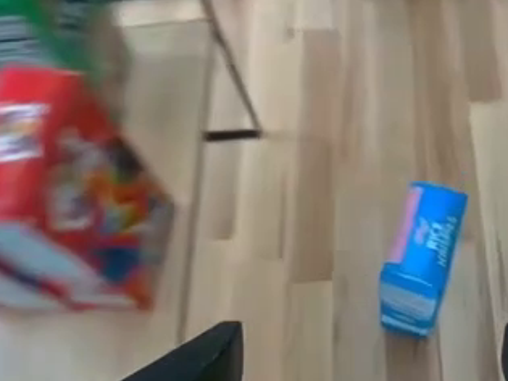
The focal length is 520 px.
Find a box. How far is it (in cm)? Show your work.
Position in the image: (416, 268)
Edge pixels: (391, 251), (449, 267)
Apparent size = sqrt((449 - 391)^2 + (267 - 251)^2) = 60 px
Physical size ≈ 3.6 cm
Distance from the camera = focal length * physical size / apparent size = 520 * 3.6 / 60 = 31.2 cm
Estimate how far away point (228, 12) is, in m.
0.591
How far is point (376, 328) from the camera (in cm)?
43.6
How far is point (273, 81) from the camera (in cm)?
54.7
